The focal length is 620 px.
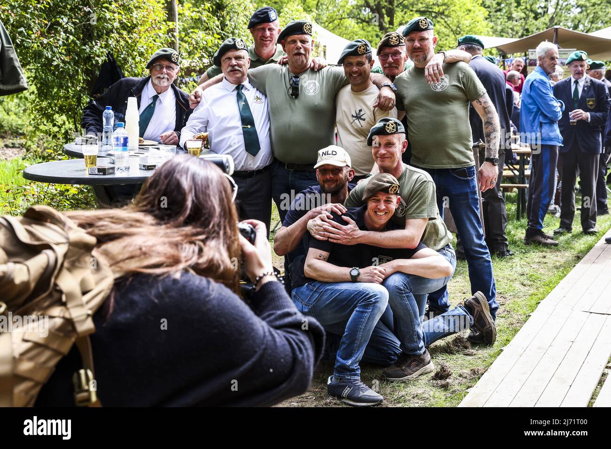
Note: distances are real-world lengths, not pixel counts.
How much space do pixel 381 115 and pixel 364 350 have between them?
1.74m

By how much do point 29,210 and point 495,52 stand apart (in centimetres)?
2742

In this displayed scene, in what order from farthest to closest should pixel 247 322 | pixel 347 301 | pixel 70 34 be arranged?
pixel 70 34, pixel 347 301, pixel 247 322

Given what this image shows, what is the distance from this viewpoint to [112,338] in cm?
159

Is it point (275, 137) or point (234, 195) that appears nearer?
point (234, 195)

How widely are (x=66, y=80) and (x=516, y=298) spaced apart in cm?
517

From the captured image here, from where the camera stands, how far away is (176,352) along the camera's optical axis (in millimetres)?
1622

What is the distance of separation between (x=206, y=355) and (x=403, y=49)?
12.8 ft

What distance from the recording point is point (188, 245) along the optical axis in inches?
67.7

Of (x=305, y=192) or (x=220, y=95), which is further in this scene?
(x=220, y=95)

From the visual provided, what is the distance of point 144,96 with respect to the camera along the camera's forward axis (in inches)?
216

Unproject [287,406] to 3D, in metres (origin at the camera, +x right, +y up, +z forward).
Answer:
(-0.10, -1.05, 3.62)

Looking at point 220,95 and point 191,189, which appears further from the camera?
point 220,95

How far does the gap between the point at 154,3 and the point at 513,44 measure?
1384cm

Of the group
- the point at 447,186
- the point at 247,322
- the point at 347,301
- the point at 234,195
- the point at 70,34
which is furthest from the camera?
the point at 70,34

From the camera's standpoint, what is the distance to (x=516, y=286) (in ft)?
19.3

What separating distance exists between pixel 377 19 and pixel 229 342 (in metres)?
26.3

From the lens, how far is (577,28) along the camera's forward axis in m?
29.8

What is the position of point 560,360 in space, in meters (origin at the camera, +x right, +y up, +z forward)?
(1.64, -0.88, 4.02)

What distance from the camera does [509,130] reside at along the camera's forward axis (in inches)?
292

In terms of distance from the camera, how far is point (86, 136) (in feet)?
17.6

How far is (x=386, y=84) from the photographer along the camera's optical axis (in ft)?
15.1

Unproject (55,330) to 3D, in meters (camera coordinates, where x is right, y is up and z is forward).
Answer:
(-0.59, -0.25, 1.48)
